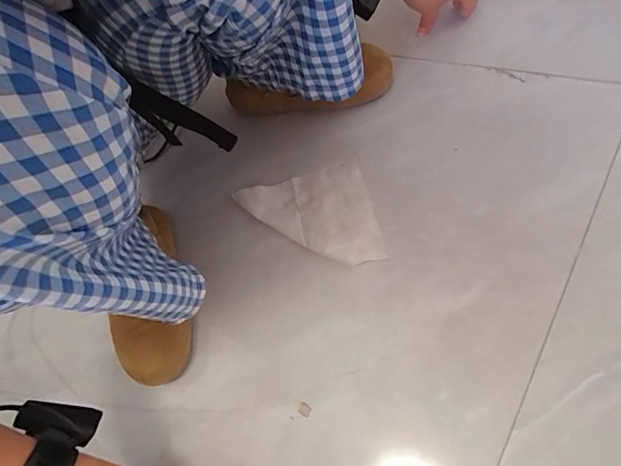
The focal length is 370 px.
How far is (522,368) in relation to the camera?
0.331 meters

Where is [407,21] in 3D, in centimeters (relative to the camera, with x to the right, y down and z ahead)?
(13.4, -29.1, 51.3)

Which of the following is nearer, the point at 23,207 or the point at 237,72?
the point at 23,207

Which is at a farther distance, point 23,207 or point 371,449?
point 371,449

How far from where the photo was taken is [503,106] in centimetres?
42.0

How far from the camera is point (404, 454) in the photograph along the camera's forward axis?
0.334 metres

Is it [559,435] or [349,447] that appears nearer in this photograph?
[559,435]

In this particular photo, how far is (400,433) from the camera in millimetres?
343

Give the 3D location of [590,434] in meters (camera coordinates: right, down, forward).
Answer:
(0.226, 0.162, 0.301)

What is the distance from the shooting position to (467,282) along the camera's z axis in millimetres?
374

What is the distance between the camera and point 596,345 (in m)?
0.321

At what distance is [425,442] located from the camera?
13.14 inches

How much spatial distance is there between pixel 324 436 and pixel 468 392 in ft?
0.463

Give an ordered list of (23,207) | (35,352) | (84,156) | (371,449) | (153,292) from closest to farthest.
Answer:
(23,207) < (84,156) < (153,292) < (371,449) < (35,352)

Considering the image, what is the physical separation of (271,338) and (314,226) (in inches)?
5.40

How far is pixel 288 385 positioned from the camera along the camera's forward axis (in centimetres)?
39.4

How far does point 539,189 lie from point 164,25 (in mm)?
365

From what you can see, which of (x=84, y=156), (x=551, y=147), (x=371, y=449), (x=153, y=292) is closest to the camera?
(x=84, y=156)

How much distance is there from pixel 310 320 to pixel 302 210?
134 millimetres

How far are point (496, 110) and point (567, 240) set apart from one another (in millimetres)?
165

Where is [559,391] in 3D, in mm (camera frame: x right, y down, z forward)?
(211, 134, 317)

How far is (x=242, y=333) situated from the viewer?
435 mm

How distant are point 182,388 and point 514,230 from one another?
402 millimetres
